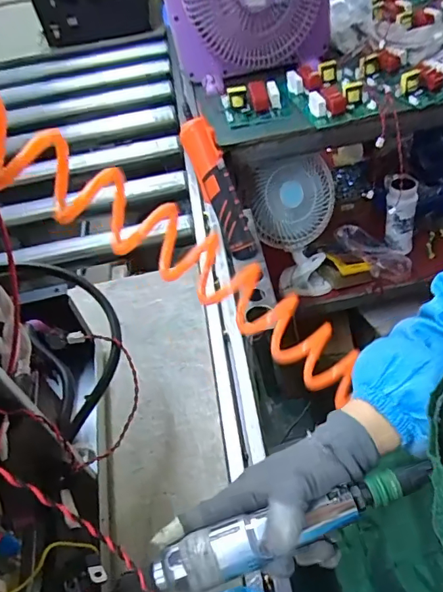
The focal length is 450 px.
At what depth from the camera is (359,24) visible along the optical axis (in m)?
1.096

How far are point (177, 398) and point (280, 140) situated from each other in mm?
563

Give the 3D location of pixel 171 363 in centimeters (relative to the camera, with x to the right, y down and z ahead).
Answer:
(-5.9, 9.4, 57.9)

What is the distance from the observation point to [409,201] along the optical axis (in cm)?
113.0

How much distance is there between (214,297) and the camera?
41.8 cm

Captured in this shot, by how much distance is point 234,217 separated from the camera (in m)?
0.738

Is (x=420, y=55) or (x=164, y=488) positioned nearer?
(x=164, y=488)

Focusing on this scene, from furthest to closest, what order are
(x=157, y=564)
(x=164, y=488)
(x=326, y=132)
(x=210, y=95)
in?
1. (x=210, y=95)
2. (x=326, y=132)
3. (x=164, y=488)
4. (x=157, y=564)

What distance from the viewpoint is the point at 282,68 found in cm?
107.8

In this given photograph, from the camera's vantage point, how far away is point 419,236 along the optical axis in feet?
4.069

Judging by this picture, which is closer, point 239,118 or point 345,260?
point 239,118

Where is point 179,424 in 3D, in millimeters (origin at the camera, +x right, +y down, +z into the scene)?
(-46, 152, 506)

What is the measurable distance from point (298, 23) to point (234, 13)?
125 mm

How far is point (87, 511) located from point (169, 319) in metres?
0.283

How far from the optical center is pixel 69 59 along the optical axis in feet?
4.712

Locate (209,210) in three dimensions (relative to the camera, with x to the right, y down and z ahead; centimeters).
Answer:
(-1.1, -11.7, 80.1)

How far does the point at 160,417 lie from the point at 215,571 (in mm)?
245

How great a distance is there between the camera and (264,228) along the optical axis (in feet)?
3.538

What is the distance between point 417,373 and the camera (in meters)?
0.333

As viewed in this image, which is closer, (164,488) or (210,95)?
(164,488)

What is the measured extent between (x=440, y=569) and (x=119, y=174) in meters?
0.442

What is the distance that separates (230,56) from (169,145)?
0.642ft

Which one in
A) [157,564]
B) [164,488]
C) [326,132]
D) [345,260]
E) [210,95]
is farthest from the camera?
[345,260]
